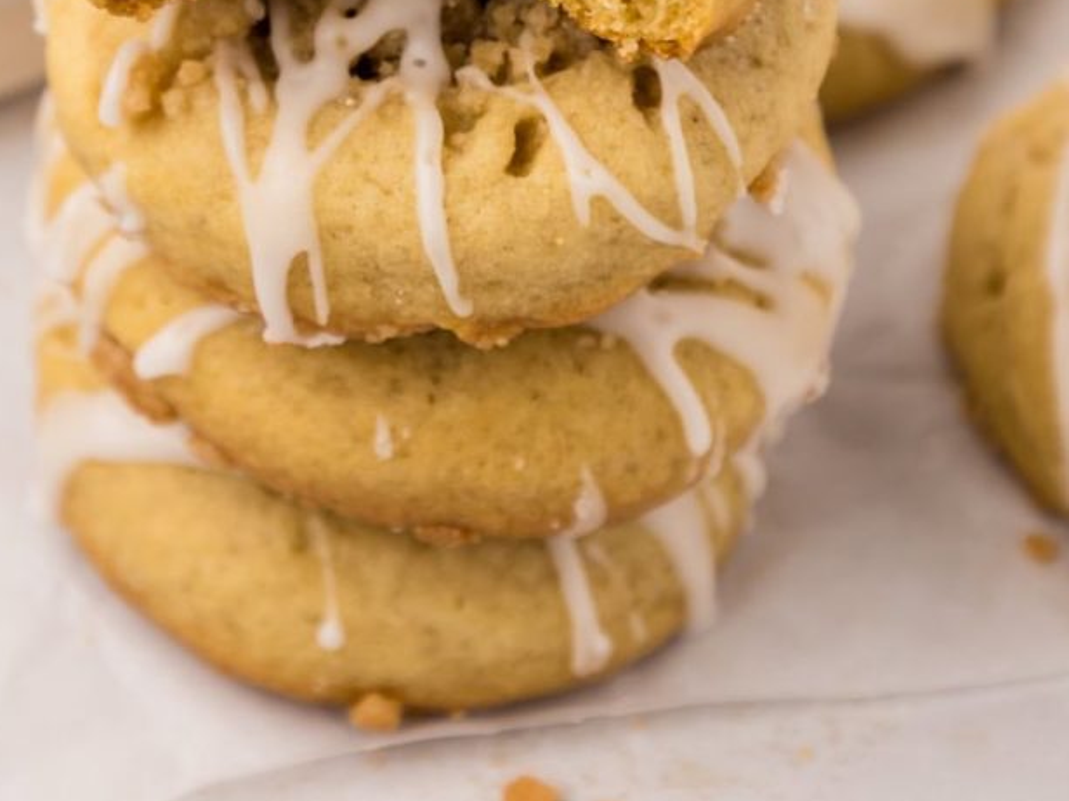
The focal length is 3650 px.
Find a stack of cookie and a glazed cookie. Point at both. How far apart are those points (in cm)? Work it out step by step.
Stack of cookie: pixel (429, 106), depth ≈ 31.6 cm
Glazed cookie: pixel (465, 397), depth ≈ 33.8 cm
Offset across the image ≈ 2.8 cm
Depth offset = 33.8 - 31.6 = 2.2 cm
Total distance = sqrt(offset across the image^2 + depth offset^2) = sqrt(2.8^2 + 2.2^2) = 3.6 cm
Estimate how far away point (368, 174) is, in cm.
31.3
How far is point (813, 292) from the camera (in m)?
0.357
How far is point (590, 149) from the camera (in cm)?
31.1
